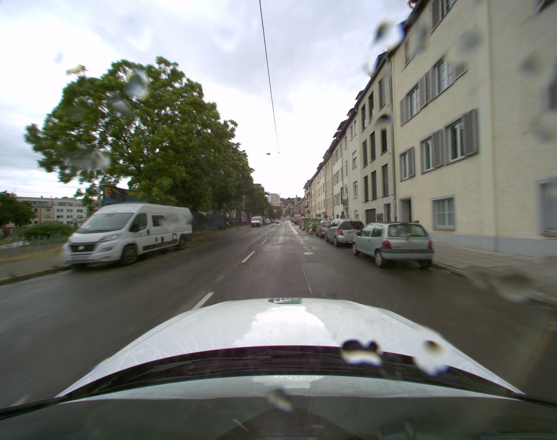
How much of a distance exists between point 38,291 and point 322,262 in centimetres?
790

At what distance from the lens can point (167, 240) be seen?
10.5 meters

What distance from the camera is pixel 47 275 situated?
684 centimetres

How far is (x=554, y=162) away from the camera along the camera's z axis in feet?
19.4

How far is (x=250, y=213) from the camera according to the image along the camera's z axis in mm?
60543

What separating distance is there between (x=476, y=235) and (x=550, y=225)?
2.26 m

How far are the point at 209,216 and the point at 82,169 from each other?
1628 cm

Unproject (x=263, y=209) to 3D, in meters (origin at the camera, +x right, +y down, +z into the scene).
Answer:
(-6.00, -2.90, 65.97)

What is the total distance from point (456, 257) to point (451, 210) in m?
3.70

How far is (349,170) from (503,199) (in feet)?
59.6

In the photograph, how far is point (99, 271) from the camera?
23.2 ft

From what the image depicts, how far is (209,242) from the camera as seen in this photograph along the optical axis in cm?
1495

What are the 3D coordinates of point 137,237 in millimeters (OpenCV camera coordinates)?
(-5821, 761, 8374)

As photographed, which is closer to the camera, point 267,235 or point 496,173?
point 496,173

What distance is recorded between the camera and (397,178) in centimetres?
1416

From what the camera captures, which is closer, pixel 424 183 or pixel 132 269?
pixel 132 269

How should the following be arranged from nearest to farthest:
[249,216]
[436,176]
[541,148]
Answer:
[541,148], [436,176], [249,216]

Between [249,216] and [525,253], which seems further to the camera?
[249,216]

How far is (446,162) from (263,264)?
9785mm

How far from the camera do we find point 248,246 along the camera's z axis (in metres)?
12.3

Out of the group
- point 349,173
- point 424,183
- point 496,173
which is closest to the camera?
point 496,173

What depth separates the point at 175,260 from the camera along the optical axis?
8.57 metres

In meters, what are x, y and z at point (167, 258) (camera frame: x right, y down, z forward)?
(-4.95, 1.72, 9.02)
